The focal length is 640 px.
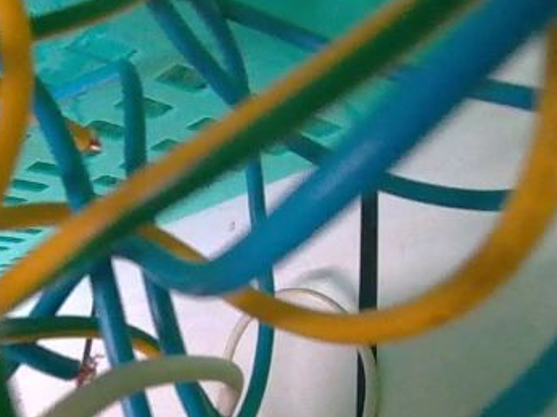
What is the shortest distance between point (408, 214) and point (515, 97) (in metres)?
0.03

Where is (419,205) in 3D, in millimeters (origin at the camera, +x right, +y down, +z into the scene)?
(24, 0, 112)

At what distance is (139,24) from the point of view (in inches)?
3.14

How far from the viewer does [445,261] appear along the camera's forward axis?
0.343ft

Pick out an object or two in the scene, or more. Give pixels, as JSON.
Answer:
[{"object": "cable knot", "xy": [156, 195]}]

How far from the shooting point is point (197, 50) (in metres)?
0.08

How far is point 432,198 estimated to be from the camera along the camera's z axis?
10.2 cm

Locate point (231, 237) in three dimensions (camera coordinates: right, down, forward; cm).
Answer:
(-1.1, 0.7, 14.7)

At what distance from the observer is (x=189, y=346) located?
0.14 m

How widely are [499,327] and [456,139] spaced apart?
3.4 cm

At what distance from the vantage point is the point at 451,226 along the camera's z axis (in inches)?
4.19

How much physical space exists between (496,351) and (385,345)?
0.02 metres

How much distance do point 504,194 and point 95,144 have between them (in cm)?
6.6

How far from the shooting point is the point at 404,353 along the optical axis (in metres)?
0.10

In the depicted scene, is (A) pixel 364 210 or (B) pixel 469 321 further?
(A) pixel 364 210

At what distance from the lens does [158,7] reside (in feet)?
0.24
